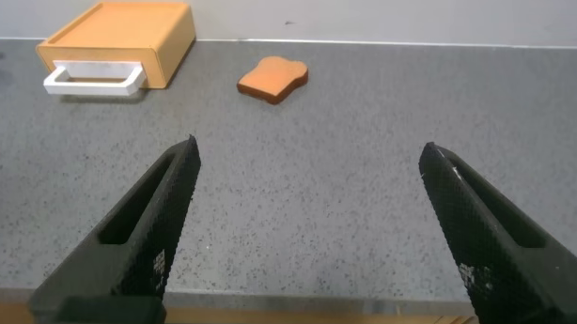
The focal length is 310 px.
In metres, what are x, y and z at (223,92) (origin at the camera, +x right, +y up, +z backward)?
(-0.113, 0.120, -0.530)

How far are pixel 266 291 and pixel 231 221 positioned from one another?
3.55 inches

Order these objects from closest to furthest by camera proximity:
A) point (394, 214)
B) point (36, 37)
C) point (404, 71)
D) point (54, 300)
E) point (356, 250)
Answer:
point (54, 300)
point (356, 250)
point (394, 214)
point (404, 71)
point (36, 37)

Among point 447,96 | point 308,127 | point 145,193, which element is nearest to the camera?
point 145,193

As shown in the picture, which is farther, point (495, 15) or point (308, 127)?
point (495, 15)

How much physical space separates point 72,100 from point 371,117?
49.8cm

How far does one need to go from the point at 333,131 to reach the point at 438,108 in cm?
18.8

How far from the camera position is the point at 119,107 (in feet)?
1.64

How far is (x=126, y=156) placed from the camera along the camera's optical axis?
416 mm

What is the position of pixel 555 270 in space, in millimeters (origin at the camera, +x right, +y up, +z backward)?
(61, -25, -69)

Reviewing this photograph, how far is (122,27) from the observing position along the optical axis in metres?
0.55

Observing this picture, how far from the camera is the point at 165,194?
0.298 feet

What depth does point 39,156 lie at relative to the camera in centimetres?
41.6

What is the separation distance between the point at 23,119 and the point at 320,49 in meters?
0.55

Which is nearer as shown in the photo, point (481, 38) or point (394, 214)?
point (394, 214)

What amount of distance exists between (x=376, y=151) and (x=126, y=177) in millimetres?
334

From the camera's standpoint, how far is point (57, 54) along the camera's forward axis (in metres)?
0.49

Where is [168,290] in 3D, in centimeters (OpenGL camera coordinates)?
(-11.4, -12.3, -28.7)

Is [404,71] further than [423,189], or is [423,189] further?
[404,71]

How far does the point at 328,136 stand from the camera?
44.6cm

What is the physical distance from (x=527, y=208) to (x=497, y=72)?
34.0 cm

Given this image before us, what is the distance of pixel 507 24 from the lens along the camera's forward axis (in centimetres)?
63.7

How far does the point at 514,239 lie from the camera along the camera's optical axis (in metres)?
0.08
